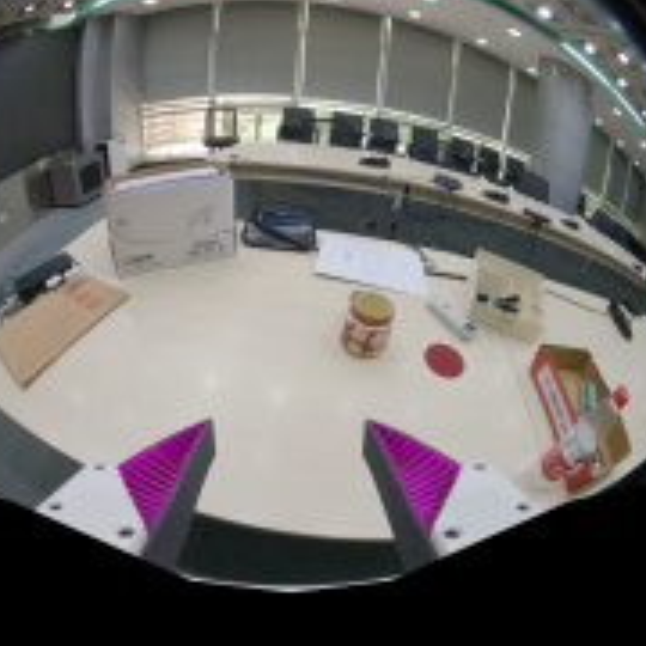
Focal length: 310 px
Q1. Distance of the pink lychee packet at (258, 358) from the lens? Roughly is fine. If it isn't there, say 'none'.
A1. none

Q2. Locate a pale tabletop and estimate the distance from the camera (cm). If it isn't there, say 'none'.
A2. (213, 357), 53 centimeters

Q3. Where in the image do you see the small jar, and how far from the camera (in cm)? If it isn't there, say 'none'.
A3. (367, 324), 53 centimeters

